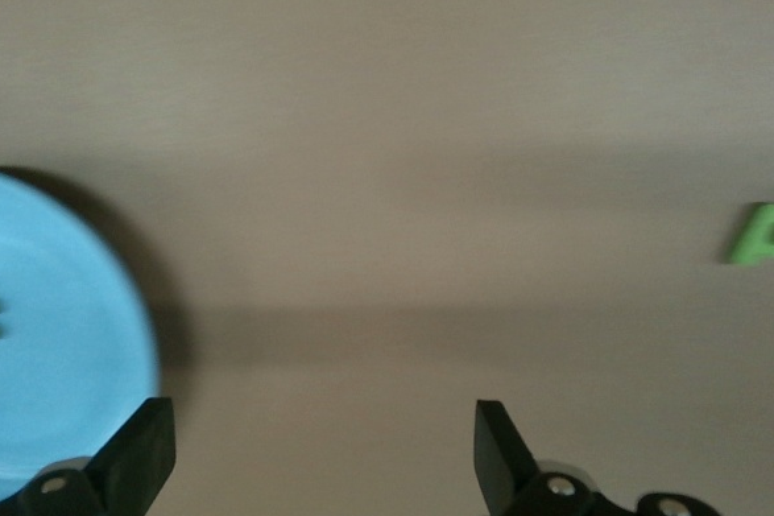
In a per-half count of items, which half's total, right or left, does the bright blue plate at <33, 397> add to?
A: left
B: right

A

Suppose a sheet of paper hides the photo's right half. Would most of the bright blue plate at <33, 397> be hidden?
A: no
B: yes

A

